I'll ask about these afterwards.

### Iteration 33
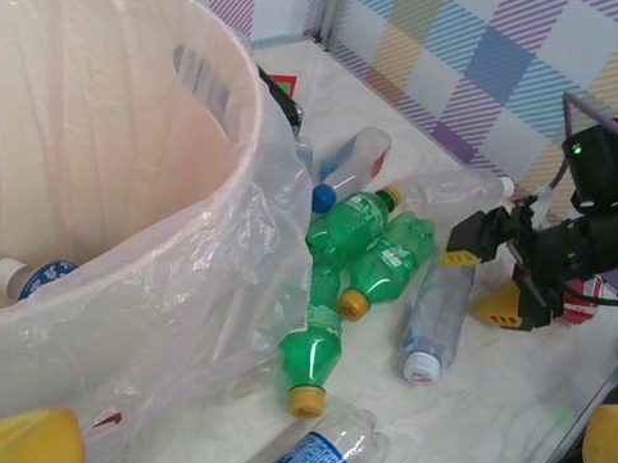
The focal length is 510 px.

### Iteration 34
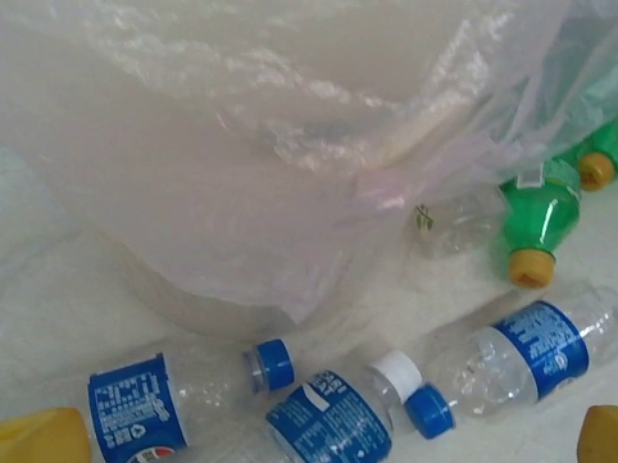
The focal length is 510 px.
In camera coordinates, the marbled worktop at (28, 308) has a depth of 13.8 inches.
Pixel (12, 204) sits 15.5 inches from the camera.
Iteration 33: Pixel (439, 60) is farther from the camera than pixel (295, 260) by 23.9 inches.
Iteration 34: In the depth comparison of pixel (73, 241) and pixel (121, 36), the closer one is pixel (121, 36).
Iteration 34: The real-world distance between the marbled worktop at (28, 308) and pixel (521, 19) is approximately 14.1 inches.
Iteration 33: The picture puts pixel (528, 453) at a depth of 18.5 inches.
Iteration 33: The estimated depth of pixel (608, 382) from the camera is 21.7 inches.
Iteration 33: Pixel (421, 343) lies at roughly 19.1 inches from the camera.
